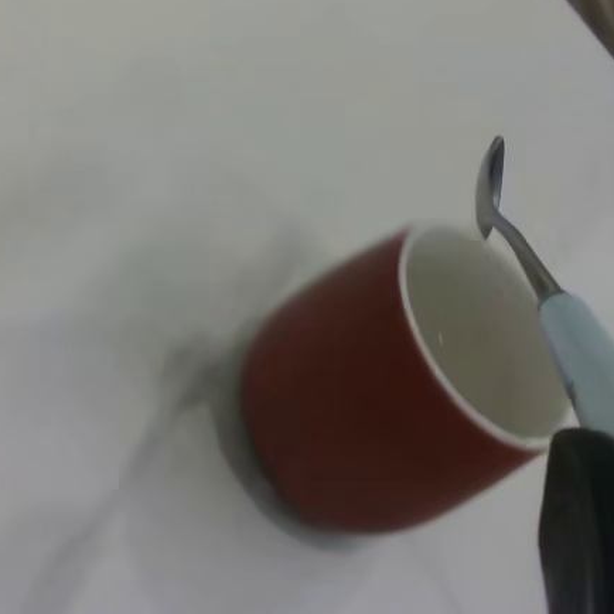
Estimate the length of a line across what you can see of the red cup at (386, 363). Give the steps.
Physical span ≈ 8.5 cm
Edge pixels: (333, 269), (464, 500)
Apparent span = √((464 - 333)² + (500 - 269)²) = 266 px
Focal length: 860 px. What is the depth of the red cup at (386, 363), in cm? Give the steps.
Depth = focal length · physical span / apparent span = 860 · 8.5 / 266 = 27.5 cm
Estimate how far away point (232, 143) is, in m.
0.378
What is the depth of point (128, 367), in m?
0.290
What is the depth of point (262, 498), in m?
0.301
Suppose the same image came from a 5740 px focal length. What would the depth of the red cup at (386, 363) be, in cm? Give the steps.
Depth = focal length · physical span / apparent span = 5740 · 8.5 / 266 = 183.4 cm
